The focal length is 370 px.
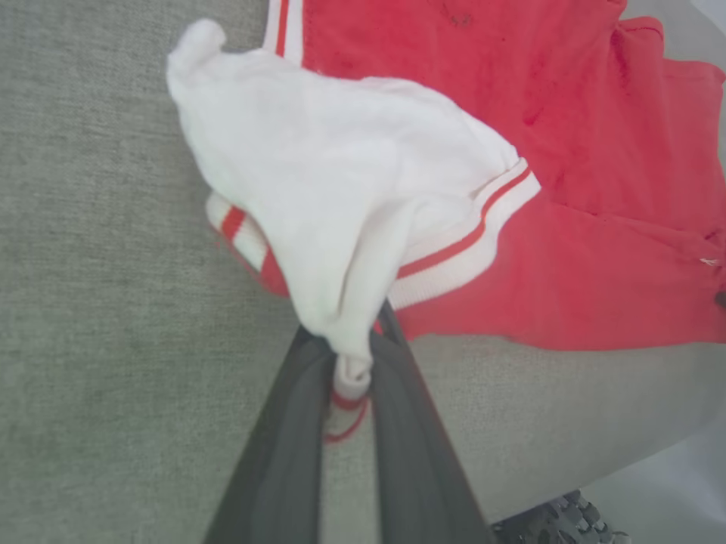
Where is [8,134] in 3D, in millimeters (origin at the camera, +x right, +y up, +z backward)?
(-109, 42, -108)

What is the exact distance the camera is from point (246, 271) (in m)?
0.137

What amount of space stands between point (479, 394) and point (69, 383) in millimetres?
171

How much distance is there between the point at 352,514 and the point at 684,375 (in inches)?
11.65

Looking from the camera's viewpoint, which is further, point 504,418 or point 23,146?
point 504,418

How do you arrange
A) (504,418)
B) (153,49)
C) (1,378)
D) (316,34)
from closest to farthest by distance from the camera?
(1,378) → (153,49) → (316,34) → (504,418)

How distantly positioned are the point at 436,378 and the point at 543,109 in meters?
0.169

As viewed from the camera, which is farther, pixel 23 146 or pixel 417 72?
pixel 417 72

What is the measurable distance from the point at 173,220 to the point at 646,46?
1.071 feet

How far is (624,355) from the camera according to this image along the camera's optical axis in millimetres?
252

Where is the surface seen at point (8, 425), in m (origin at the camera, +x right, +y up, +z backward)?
(-0.105, -0.046, -0.107)

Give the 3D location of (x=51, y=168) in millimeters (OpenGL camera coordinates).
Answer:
(-98, 32, -112)

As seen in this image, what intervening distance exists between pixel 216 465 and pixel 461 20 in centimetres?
23.1

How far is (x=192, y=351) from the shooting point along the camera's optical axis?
13.0 centimetres

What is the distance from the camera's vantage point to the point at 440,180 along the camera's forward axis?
0.150 m

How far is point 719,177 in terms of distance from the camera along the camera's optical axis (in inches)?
12.35

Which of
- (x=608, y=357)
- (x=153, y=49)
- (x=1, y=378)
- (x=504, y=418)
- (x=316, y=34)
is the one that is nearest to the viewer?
(x=1, y=378)

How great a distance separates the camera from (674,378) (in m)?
0.285

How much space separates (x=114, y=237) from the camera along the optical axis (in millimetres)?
119

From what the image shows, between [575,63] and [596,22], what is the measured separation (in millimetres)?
33

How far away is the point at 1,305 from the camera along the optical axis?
106mm

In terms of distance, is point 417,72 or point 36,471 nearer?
point 36,471

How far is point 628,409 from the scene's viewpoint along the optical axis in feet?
0.838
